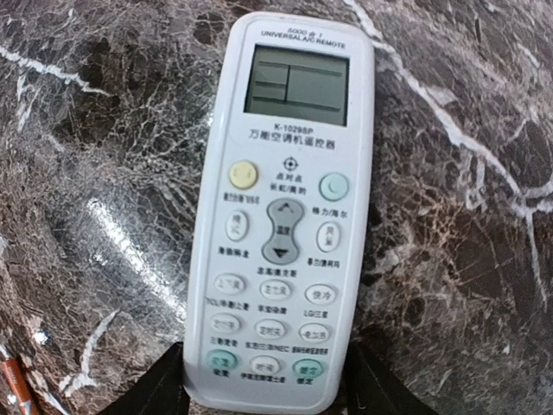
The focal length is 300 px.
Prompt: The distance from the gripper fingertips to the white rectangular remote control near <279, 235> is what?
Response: 4.7 centimetres

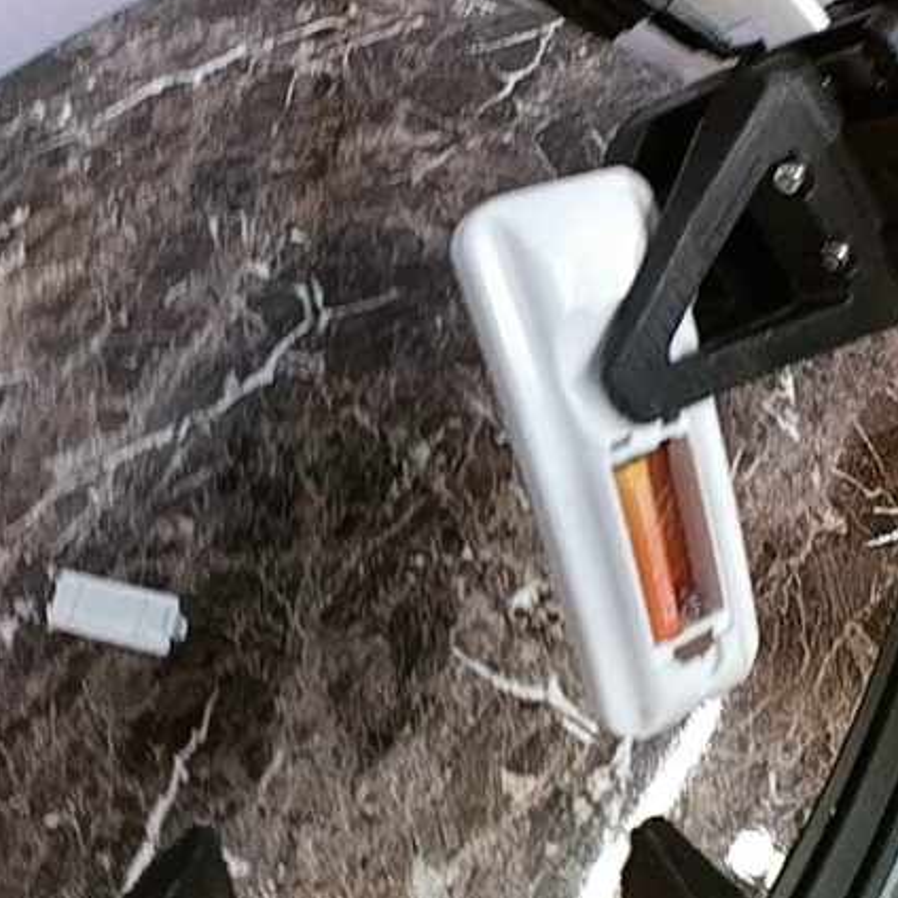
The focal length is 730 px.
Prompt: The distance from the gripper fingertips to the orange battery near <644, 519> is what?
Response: 9.1 centimetres

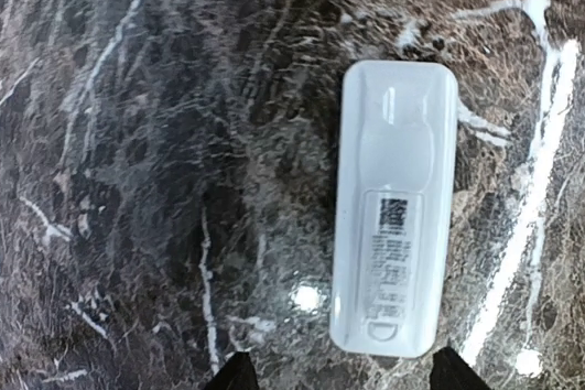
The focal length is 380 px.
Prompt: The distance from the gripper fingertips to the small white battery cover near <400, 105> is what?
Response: 10.0 centimetres

